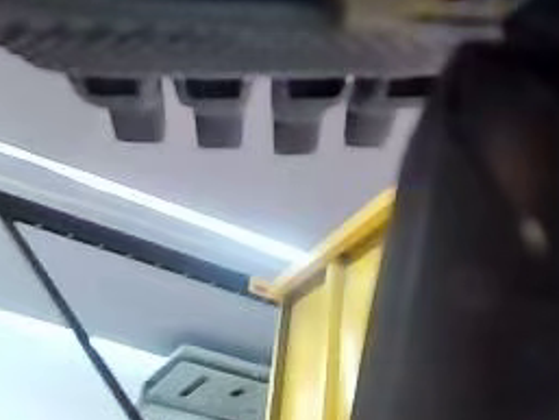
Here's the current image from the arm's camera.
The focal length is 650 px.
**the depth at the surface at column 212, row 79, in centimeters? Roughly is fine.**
9 cm

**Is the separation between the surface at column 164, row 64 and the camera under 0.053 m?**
no

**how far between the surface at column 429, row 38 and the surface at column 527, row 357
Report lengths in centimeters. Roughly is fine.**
3 cm

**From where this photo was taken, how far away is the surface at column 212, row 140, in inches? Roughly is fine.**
5 in

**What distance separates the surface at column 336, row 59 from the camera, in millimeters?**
79 mm

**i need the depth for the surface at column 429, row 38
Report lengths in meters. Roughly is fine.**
0.07 m

